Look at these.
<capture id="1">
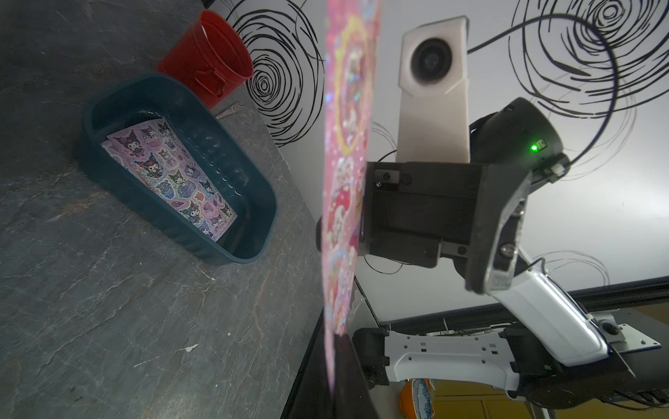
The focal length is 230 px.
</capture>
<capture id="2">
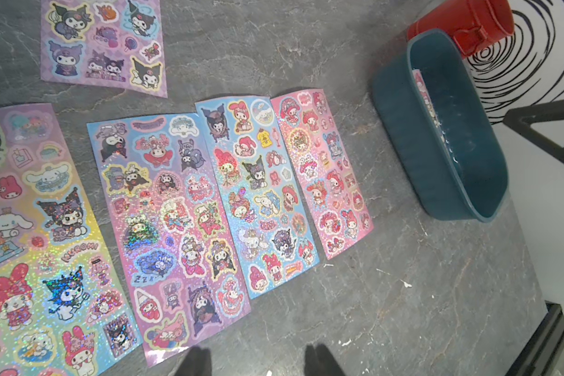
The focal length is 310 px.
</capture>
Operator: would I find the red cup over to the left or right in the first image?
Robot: left
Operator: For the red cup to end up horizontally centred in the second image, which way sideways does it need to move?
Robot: left
